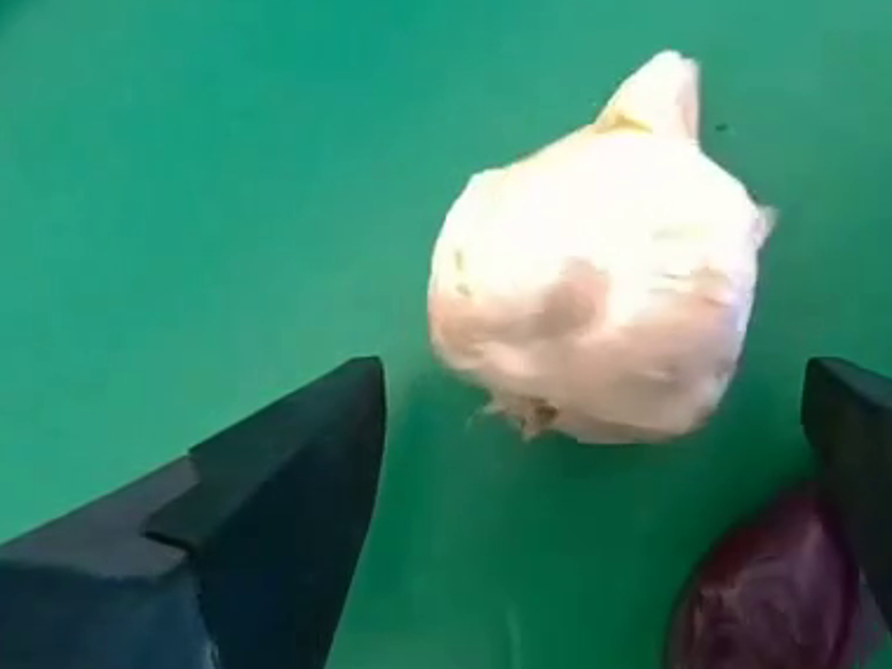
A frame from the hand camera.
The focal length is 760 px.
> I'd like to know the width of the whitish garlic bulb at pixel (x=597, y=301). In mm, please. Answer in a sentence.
The whitish garlic bulb at pixel (x=597, y=301) measures 43 mm across.
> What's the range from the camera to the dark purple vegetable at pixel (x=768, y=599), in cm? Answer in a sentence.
From where the picture was taken, the dark purple vegetable at pixel (x=768, y=599) is about 10.4 cm away.
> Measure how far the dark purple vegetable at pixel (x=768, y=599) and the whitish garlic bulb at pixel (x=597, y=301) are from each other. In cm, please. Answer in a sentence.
The distance of the dark purple vegetable at pixel (x=768, y=599) from the whitish garlic bulb at pixel (x=597, y=301) is about 4.9 cm.
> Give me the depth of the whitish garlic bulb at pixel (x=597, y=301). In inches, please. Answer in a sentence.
Along the camera's viewing axis, the whitish garlic bulb at pixel (x=597, y=301) is 3.7 in out.
